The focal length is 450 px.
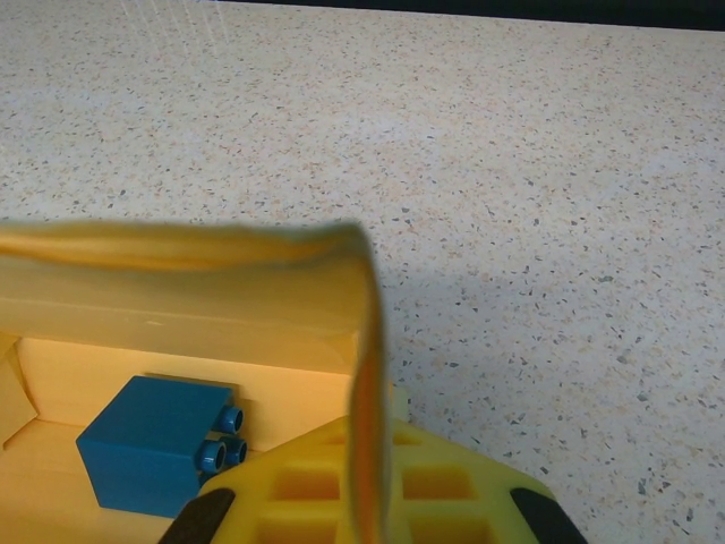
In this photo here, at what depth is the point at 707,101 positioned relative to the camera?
0.31 metres

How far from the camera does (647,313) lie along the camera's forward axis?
0.21 m

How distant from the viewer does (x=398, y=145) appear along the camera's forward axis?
286 millimetres

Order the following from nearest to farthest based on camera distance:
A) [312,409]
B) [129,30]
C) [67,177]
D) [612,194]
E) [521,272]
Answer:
[312,409] < [521,272] < [612,194] < [67,177] < [129,30]

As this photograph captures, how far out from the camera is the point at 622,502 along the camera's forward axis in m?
0.16

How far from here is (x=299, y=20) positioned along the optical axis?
0.40 meters

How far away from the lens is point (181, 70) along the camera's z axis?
0.35 meters

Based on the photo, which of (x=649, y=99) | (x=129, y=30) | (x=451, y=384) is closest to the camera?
(x=451, y=384)

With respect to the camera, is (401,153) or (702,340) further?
(401,153)

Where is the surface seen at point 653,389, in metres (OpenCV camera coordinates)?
(0.122, 0.047, 0.185)

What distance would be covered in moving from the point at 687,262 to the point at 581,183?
0.07 m

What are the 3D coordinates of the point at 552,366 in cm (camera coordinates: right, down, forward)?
(8.2, 3.9, 19.2)

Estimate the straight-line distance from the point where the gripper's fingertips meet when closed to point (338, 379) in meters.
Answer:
0.06

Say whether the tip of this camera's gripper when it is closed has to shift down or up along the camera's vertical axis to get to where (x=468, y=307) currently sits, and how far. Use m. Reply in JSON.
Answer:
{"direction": "up", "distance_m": 0.020}

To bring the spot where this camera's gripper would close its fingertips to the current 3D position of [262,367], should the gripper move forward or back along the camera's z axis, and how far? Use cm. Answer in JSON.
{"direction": "forward", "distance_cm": 6.2}

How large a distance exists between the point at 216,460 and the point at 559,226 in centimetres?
20.3

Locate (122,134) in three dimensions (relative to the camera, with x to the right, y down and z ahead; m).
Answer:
(-0.166, -0.098, 0.302)

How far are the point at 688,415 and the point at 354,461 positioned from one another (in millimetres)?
172

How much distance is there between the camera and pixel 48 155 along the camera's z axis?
28.9 cm

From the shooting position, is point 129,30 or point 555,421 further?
point 129,30

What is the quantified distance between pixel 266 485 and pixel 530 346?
0.16m

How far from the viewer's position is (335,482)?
2.78 inches

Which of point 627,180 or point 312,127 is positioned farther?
point 312,127

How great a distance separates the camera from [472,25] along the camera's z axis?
0.39 m

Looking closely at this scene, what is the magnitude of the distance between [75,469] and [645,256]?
0.27 m

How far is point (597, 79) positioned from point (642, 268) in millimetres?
181

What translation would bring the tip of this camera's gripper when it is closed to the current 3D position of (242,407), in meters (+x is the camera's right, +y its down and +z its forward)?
(-0.046, 0.013, 0.068)
